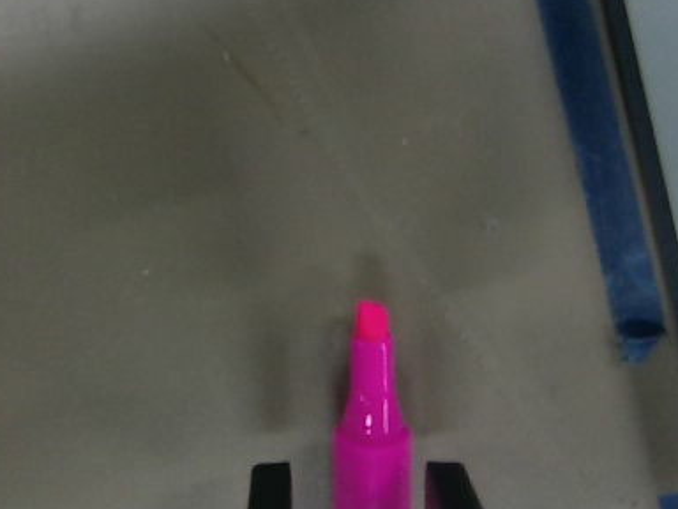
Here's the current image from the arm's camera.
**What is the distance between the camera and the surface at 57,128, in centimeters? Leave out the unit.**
16.3

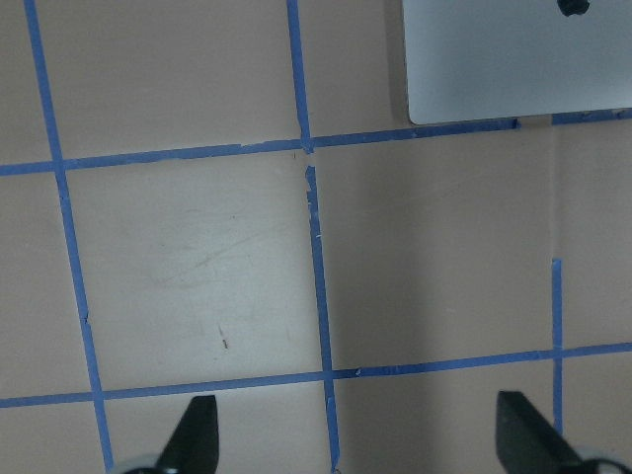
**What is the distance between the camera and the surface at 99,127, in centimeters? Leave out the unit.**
43.5

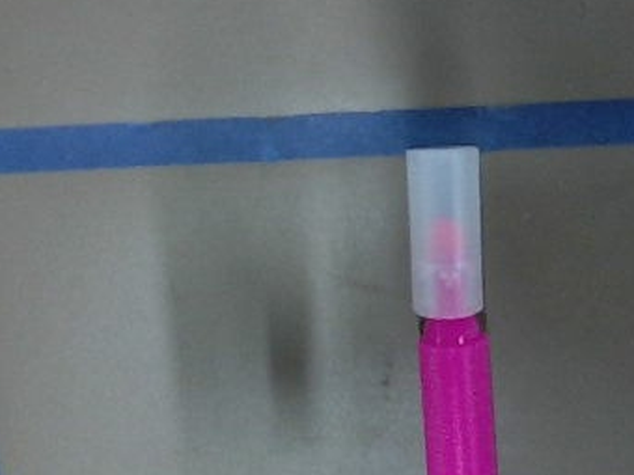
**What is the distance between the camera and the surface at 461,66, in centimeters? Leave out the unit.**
18.4

